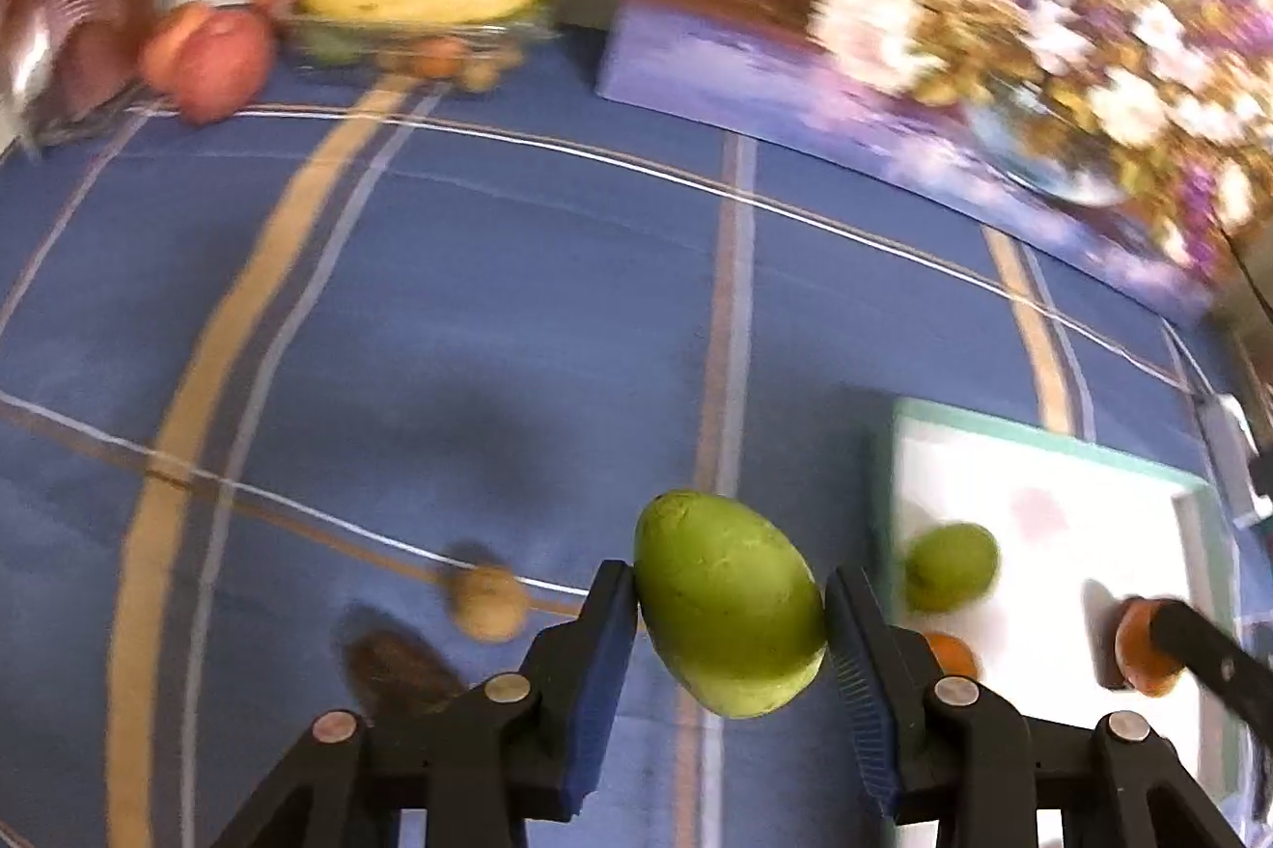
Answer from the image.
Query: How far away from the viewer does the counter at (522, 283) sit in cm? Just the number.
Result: 25.1
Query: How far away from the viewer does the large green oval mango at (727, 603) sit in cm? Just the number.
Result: 10.4
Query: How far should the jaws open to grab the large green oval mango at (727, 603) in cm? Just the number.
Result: 3.4
